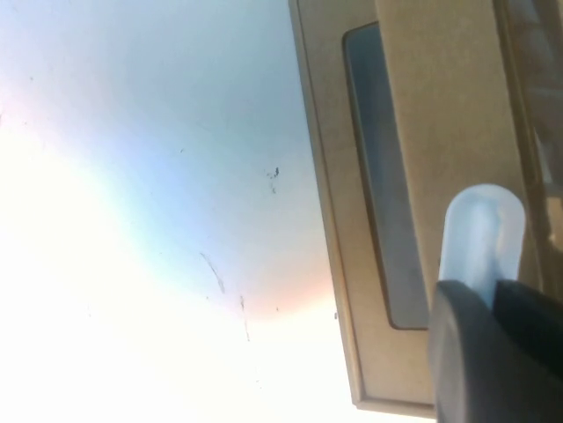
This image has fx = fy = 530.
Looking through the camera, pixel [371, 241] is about 332 millimetres away.
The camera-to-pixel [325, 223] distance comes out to 349 millimetres.
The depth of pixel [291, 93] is 339 millimetres.
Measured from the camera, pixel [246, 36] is 311 millimetres away.
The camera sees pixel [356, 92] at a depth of 324 millimetres.
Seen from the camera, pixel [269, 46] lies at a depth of 328 millimetres.
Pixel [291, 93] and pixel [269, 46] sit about 32 millimetres from each other.
